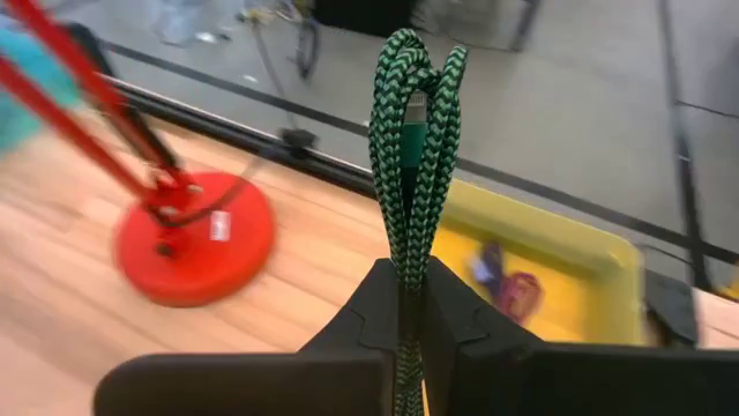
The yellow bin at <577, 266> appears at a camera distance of 14.3 inches.
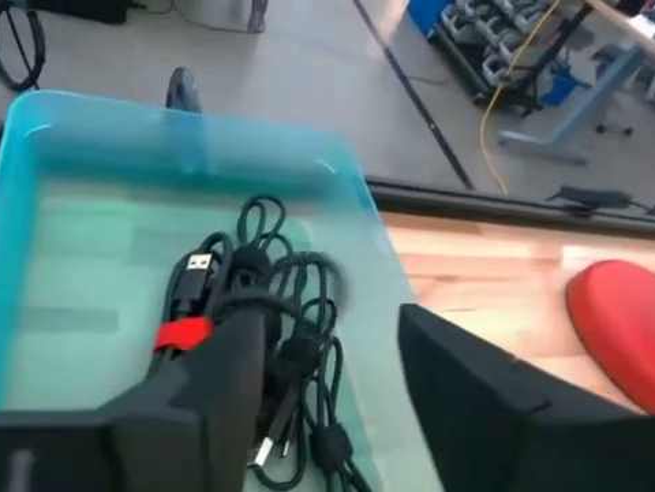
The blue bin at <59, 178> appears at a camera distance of 9.9 inches.
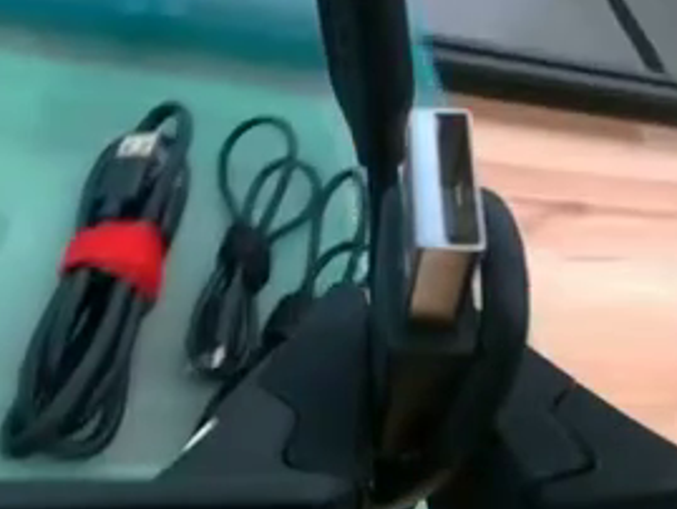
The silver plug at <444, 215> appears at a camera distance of 2.7 inches.
